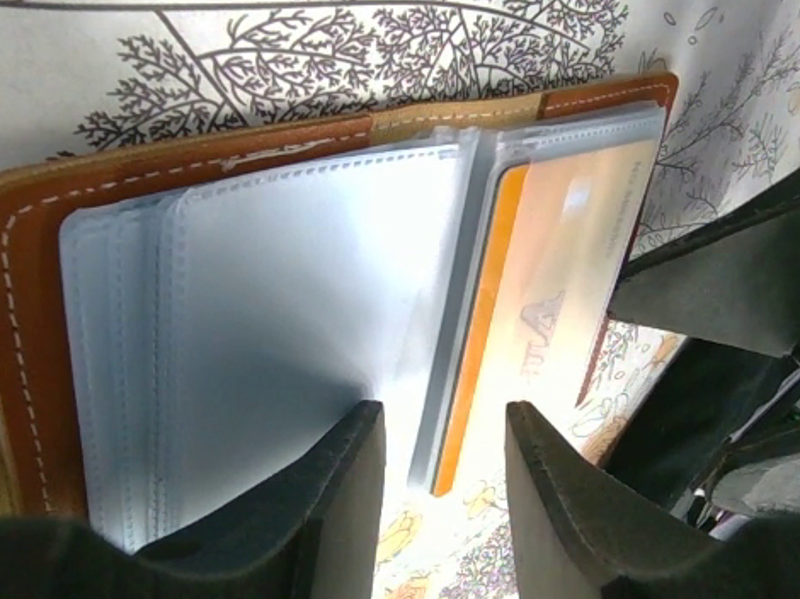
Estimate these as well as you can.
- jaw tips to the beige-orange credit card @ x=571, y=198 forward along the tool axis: 3.7 cm.
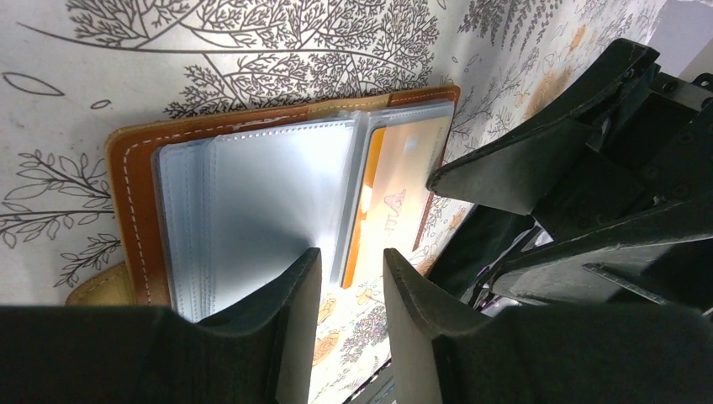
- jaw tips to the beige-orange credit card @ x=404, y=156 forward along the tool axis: 3.9 cm.
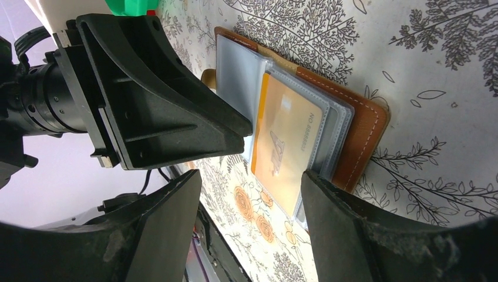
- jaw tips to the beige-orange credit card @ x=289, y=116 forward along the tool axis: 3.1 cm.
